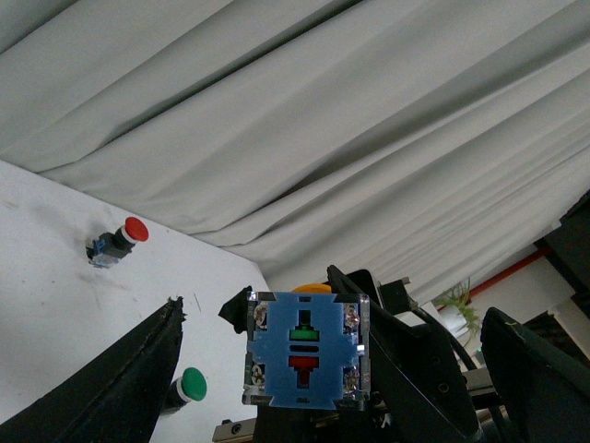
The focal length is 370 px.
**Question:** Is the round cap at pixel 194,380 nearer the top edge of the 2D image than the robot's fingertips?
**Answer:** No.

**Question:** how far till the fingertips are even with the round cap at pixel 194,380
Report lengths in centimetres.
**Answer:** The round cap at pixel 194,380 is 20.4 centimetres ahead.

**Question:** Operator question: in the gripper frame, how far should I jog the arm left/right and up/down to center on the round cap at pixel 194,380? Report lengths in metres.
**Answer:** Shift 0.128 metres to the left and 0.301 metres down.

